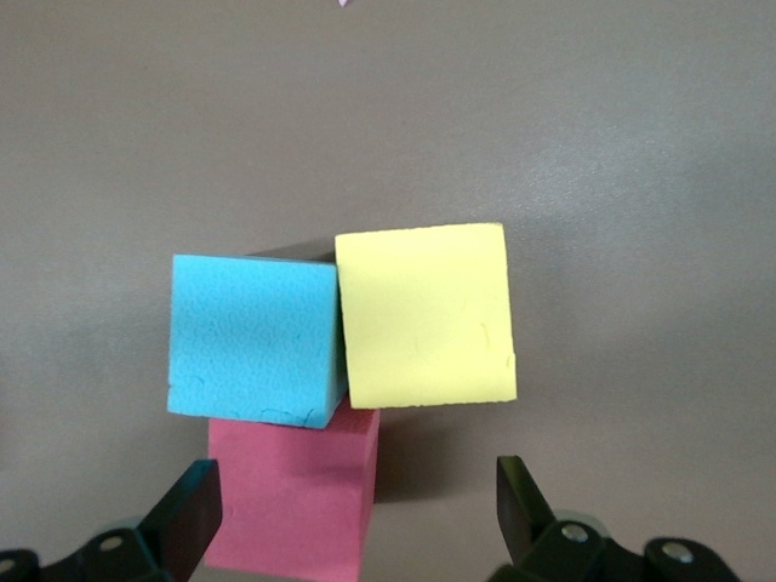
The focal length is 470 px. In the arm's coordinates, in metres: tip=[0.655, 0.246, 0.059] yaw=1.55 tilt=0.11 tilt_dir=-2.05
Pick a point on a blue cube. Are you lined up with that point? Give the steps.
Blue cube: pixel (252, 337)
Going straight down, the gripper lands at: (361, 460)
Error right in the picture ≈ -0.037 m
Error up in the picture ≈ 0.044 m
Picture right, in the arm's axes = (cos(yaw), sin(yaw)) = (cos(1.55), sin(1.55)) = (0.021, 1.000)
Picture up, in the arm's axes = (-sin(yaw), cos(yaw)) = (-1.000, 0.021)
Move = error right * picture right + error up * picture up = -0.037 * (0.021, 1.000) + 0.044 * (-1.000, 0.021) = (-0.045, -0.036) m
Goal = tip + move = (0.655, 0.246) + (-0.045, -0.036) = (0.610, 0.210) m
Distance to move = sqrt((-0.045)^2 + (-0.036)^2) = 0.058 m
Lined up (within 0.02 m)? 0.058 >= 0.02, so no
